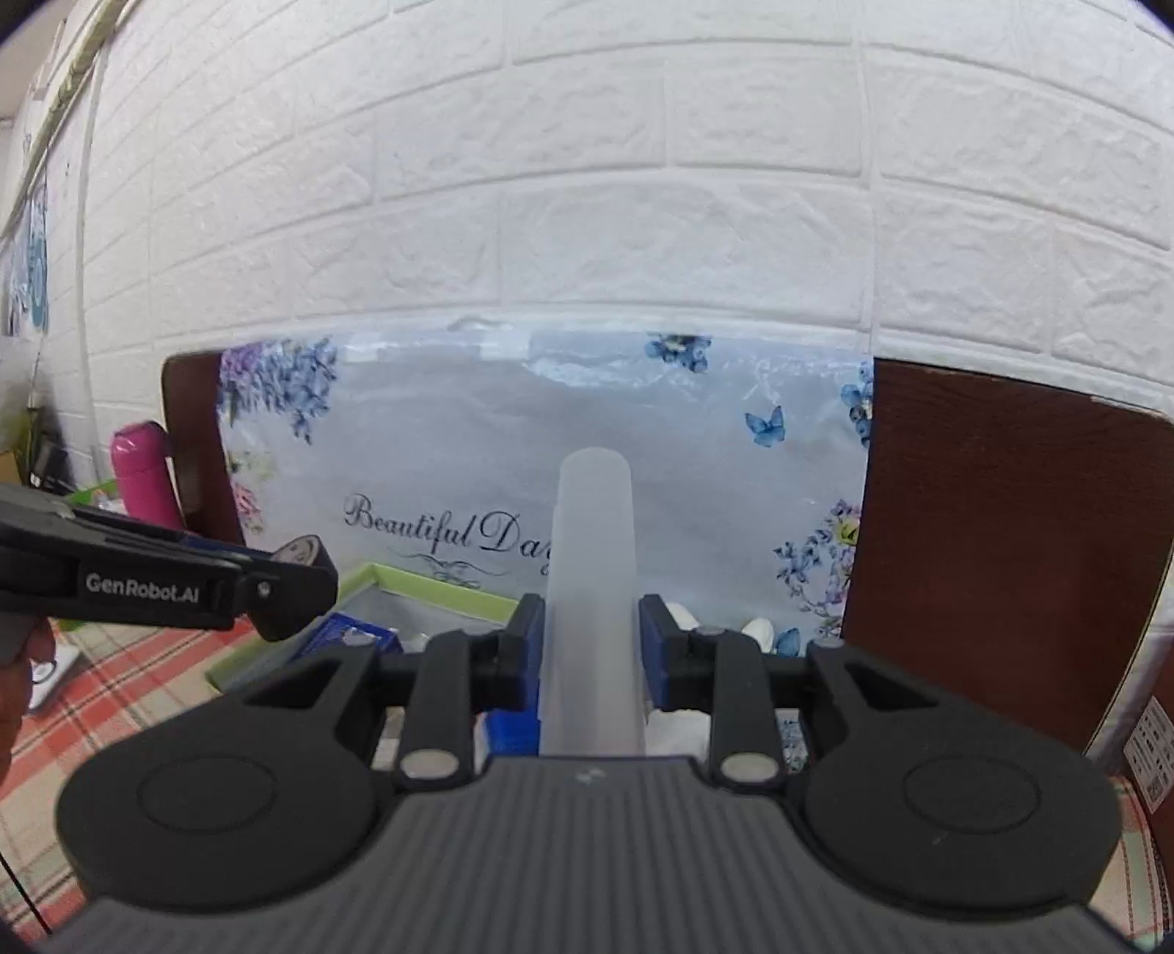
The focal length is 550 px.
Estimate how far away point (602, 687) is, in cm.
11.8
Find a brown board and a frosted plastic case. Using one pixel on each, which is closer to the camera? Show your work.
Brown board: pixel (1013, 529), depth ~ 20.9 cm
Frosted plastic case: pixel (595, 588), depth ~ 13.9 cm
Compare the depths: 13.9 < 20.9
Closer to the camera: frosted plastic case
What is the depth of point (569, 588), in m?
0.14
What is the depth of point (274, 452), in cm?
37.8
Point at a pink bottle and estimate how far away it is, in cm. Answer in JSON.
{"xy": [144, 478], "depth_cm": 41.6}
